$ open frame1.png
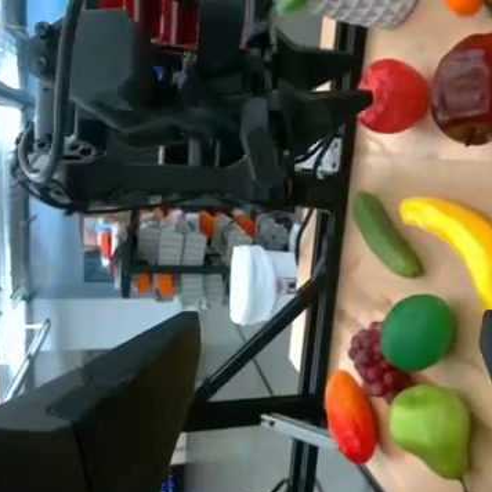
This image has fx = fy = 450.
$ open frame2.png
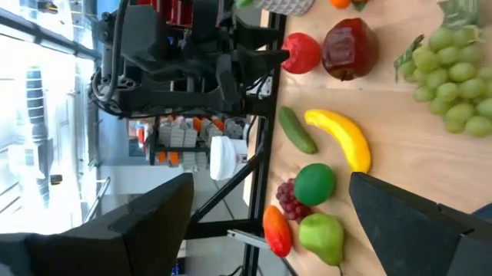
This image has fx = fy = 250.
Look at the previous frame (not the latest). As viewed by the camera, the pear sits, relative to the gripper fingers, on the right.
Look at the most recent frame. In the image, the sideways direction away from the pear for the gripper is left.
